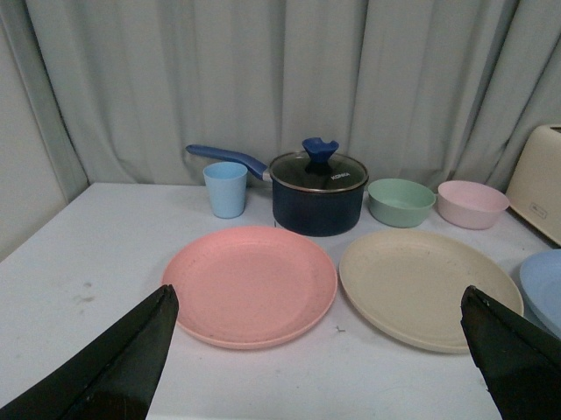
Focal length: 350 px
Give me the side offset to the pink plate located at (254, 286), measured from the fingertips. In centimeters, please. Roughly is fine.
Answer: 4 centimeters left
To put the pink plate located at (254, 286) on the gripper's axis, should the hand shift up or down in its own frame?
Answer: down
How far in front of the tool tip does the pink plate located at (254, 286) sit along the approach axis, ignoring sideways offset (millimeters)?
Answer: 283 millimeters
